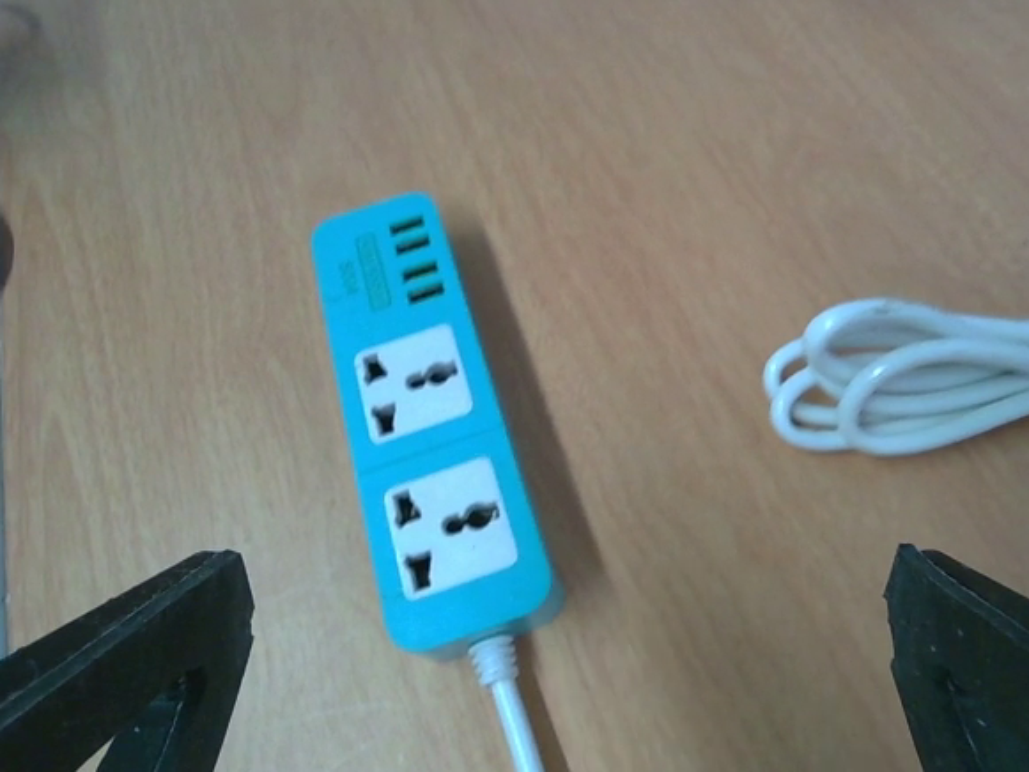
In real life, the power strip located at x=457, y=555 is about 16.9 cm long.
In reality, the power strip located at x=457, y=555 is 4.8 cm wide.
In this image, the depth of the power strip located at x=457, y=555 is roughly 20.0 cm.
